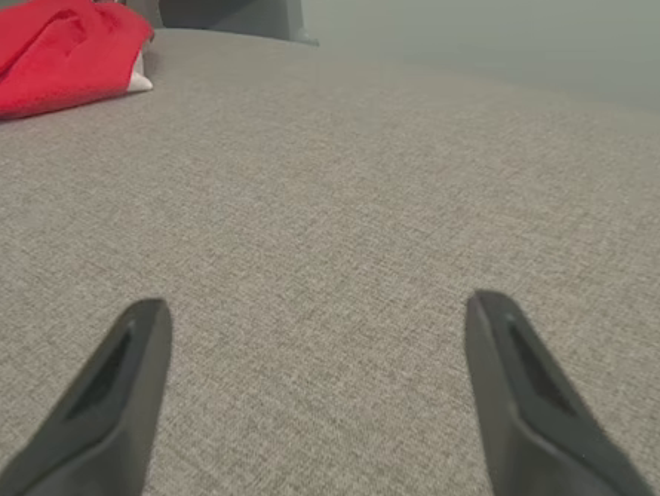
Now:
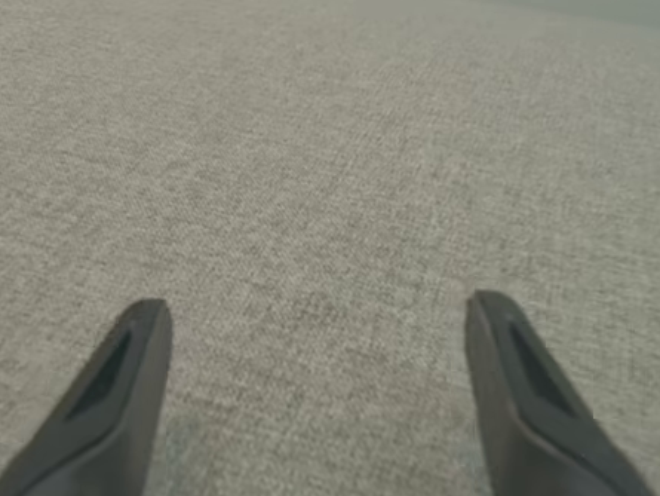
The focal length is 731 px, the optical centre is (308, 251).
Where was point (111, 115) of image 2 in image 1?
out of view
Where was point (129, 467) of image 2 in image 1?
on the gripper
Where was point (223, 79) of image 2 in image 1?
out of view
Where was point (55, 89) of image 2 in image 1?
out of view
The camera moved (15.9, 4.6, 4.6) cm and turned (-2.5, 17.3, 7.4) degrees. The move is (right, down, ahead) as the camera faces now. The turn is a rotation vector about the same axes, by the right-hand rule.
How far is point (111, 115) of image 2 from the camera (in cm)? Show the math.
In image 1: out of view, so can't triangulate
Depth ≈ 18.7 cm
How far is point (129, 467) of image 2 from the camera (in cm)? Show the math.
In image 1: it moves with the camera, so can't triangulate
Depth ≈ 8.1 cm
